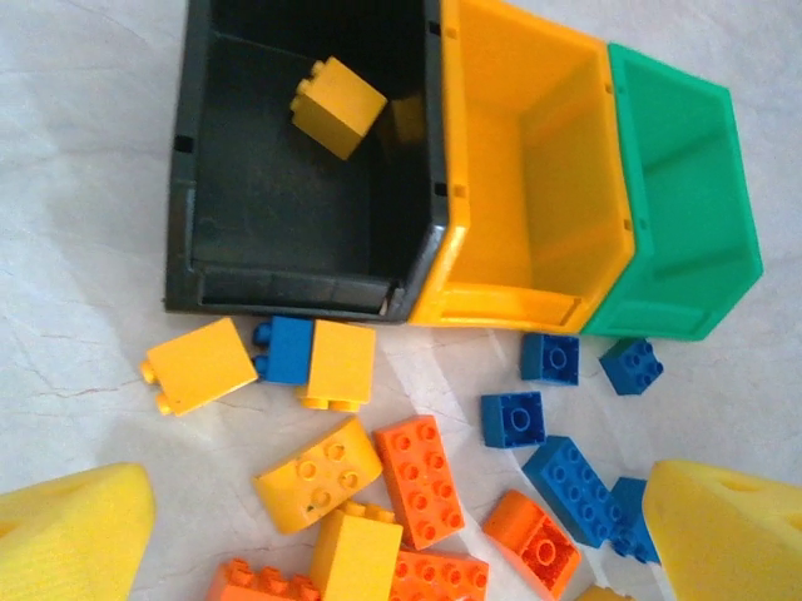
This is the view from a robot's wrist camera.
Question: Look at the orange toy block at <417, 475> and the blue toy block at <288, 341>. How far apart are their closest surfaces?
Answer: Approximately 50 millimetres

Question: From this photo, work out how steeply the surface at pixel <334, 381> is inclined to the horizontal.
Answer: Approximately 1°

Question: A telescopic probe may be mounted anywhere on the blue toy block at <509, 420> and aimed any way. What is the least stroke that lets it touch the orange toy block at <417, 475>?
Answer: Approximately 34 millimetres

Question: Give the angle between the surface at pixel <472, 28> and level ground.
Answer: Approximately 87°

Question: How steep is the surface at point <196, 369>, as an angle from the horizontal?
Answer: Approximately 1°

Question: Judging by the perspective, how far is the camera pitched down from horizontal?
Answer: Approximately 62°

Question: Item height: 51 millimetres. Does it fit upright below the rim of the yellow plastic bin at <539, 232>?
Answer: Yes

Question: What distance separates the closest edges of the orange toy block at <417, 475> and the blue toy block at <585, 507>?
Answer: Approximately 57 millimetres

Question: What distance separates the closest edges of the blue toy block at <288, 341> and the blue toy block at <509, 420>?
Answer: Approximately 114 millimetres

